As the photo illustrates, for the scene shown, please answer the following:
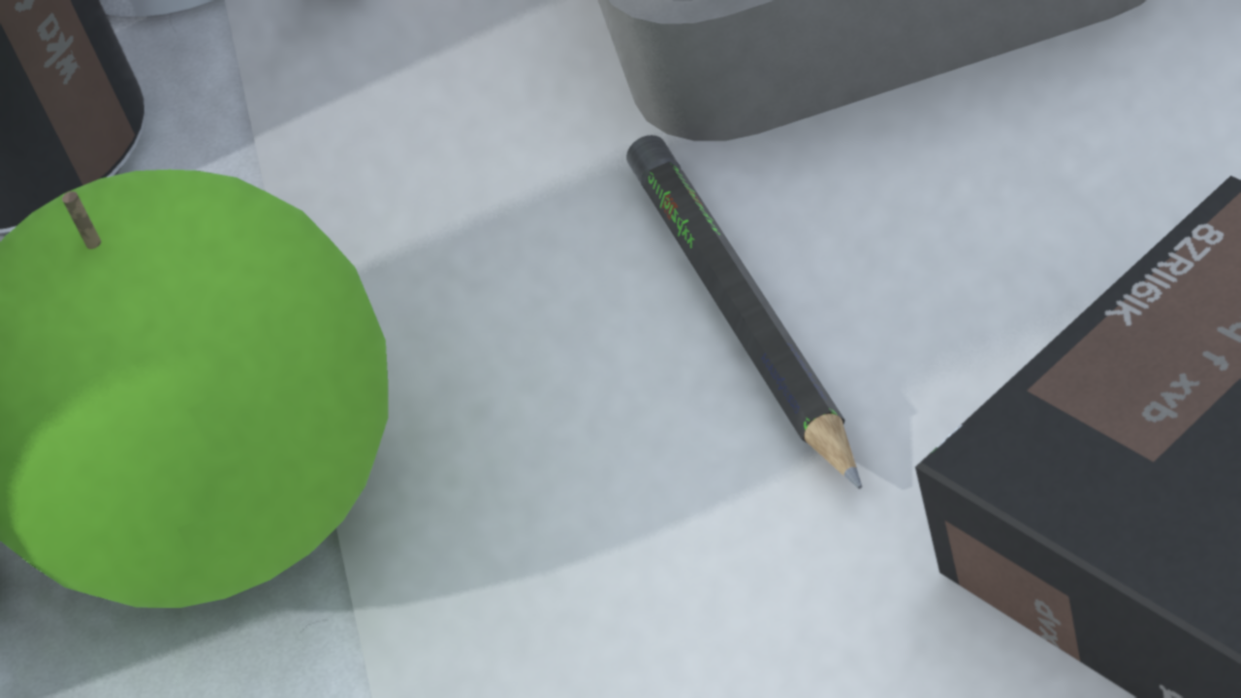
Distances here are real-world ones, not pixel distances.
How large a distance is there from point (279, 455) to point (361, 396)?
0.02 meters

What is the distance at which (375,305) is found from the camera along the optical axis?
1.635 feet

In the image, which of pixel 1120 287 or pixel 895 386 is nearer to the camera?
pixel 1120 287

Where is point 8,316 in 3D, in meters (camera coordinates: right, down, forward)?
(-0.095, -0.005, 0.420)

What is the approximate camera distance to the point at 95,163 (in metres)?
0.53

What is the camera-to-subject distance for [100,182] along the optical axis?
440 mm

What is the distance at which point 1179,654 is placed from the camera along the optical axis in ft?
1.25

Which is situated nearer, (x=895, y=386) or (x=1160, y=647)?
(x=1160, y=647)

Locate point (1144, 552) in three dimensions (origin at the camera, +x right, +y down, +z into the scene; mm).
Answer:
(75, 29, 384)

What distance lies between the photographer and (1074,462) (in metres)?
0.40

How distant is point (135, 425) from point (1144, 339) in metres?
0.15

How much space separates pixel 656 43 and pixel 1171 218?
9.9 centimetres

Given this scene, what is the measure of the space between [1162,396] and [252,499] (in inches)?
5.52

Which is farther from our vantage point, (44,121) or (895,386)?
(44,121)

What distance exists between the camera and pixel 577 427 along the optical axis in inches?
18.32

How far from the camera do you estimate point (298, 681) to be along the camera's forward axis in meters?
0.44

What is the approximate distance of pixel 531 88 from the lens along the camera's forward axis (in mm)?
531
